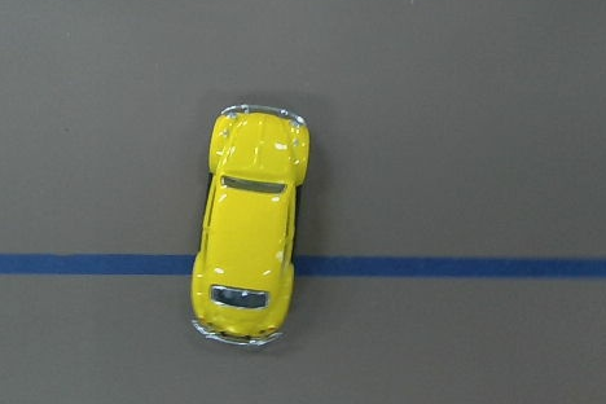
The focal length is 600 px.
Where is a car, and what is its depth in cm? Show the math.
Position in the image: (260, 144)
Endpoints: (204, 219), (294, 230)
Apparent size = √((294 − 204)² + (230 − 219)²) = 91 px
Real size ≈ 4.2 cm
Depth = focal length × real size ÷ apparent size = 600 × 4.2 ÷ 91 = 27.7 cm
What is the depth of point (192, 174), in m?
0.306
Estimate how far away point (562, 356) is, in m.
0.290
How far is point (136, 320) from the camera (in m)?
0.295
